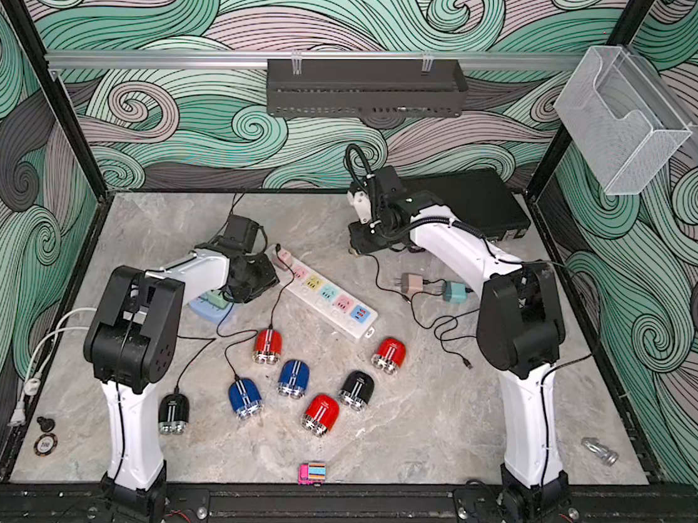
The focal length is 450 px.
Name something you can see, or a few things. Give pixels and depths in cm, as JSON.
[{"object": "red shaver near strip", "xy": [268, 343], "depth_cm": 91.9}, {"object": "black shaver", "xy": [356, 387], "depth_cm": 86.0}, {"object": "small round copper object", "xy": [45, 444], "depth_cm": 82.1}, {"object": "black front mounting rail", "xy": [344, 512], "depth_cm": 76.2}, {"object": "white long power strip", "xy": [320, 298], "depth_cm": 99.0}, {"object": "blue round power socket", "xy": [206, 310], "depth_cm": 97.2}]
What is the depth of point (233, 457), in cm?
81.0
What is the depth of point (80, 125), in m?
1.118
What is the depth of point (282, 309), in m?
1.004
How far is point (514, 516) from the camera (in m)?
0.659
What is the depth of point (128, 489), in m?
0.640
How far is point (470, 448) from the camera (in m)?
0.820
